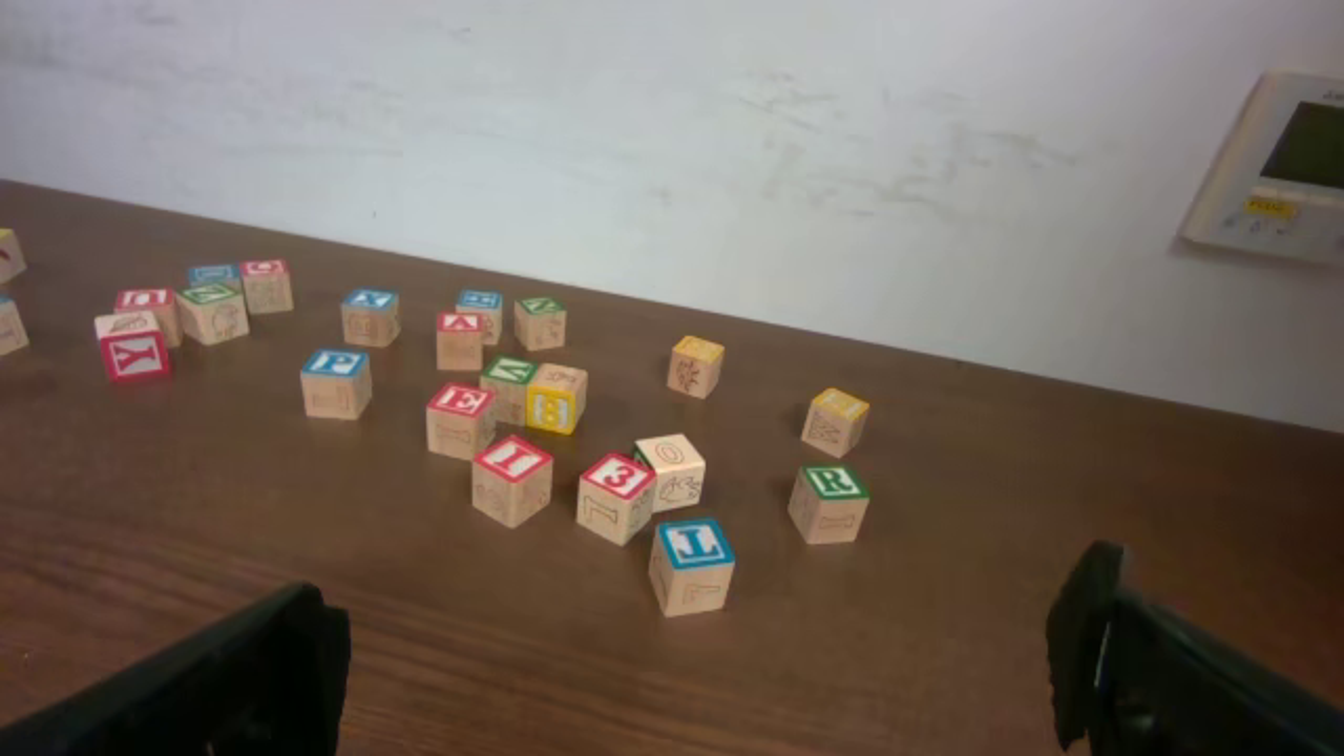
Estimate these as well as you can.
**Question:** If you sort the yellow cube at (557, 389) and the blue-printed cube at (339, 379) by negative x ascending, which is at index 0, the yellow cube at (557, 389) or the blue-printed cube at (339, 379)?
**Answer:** The yellow cube

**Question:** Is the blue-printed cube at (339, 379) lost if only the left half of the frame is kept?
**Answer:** No

